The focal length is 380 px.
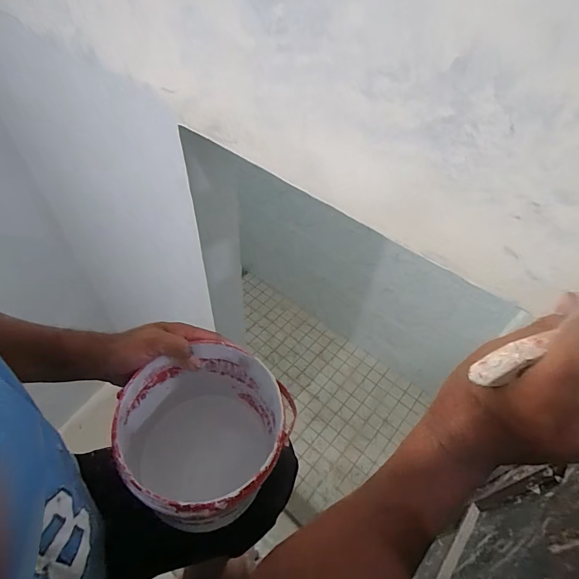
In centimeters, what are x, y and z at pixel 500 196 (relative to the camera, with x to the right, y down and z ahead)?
(19.9, -8.8, 35.8)

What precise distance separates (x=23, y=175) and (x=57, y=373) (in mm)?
1279

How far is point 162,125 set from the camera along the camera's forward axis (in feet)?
3.605

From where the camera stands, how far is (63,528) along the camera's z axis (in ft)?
0.967

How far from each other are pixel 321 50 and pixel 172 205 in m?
1.137

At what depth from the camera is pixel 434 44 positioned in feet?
1.047

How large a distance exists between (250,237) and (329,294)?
658 millimetres

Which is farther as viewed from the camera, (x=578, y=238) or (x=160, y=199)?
(x=160, y=199)

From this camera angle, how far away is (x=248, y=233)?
251.9 centimetres

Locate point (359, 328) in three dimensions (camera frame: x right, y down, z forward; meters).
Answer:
(0.478, 0.265, 2.585)

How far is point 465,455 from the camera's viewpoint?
0.267 m

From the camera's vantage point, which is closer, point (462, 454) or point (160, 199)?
point (462, 454)

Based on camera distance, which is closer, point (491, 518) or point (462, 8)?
point (462, 8)

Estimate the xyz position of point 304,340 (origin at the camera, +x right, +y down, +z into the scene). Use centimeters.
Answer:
(10.8, 37.3, 278.2)

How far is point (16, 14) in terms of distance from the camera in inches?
30.44

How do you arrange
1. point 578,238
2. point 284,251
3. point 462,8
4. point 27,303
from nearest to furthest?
point 462,8, point 578,238, point 27,303, point 284,251

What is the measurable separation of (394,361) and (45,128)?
7.352 ft

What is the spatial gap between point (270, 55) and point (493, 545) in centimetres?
69.4

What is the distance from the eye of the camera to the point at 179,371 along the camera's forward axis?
0.489 m

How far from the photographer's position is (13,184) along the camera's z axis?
1408 mm

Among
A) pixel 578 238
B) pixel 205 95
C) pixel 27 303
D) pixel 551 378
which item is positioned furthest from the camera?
pixel 27 303

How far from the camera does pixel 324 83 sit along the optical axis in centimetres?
40.9

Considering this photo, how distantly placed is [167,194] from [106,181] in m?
0.222
